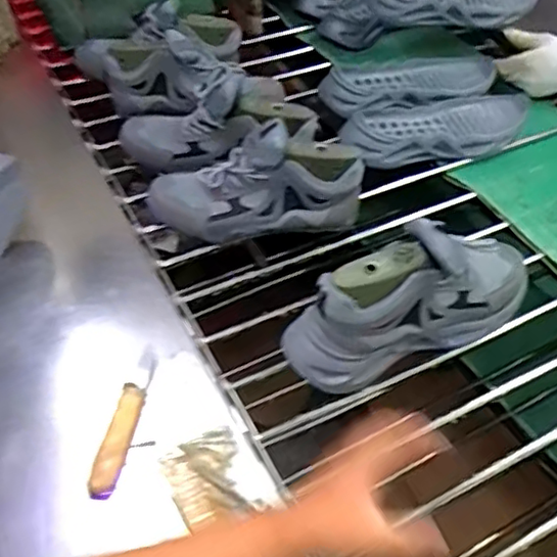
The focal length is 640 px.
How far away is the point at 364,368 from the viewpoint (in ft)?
2.340

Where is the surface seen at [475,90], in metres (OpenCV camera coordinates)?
(0.357, -0.340, 1.138)

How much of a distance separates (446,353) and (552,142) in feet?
1.705

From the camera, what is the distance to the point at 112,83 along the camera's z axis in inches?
42.72

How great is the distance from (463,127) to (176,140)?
0.482 meters

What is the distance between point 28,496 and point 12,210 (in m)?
0.344

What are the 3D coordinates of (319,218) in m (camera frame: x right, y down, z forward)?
(0.057, -0.083, 0.880)

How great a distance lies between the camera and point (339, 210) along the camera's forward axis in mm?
886

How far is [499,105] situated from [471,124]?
75 mm

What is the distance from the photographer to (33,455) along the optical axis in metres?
0.639

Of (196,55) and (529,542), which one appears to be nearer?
(529,542)

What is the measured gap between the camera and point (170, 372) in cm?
69.9

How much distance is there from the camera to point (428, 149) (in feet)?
3.357

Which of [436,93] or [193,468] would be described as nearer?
[193,468]

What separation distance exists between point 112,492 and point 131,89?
0.671 m

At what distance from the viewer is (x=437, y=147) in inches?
40.46

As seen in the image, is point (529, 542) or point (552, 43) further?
point (552, 43)

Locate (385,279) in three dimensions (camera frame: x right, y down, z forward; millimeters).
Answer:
(112, 1, 664)

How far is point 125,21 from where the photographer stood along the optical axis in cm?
121.0

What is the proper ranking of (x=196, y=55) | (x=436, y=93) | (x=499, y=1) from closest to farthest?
1. (x=196, y=55)
2. (x=436, y=93)
3. (x=499, y=1)

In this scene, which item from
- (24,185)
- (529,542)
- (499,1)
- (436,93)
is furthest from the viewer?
(499,1)

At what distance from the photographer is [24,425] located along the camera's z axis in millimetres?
656

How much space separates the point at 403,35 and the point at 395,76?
0.195 m
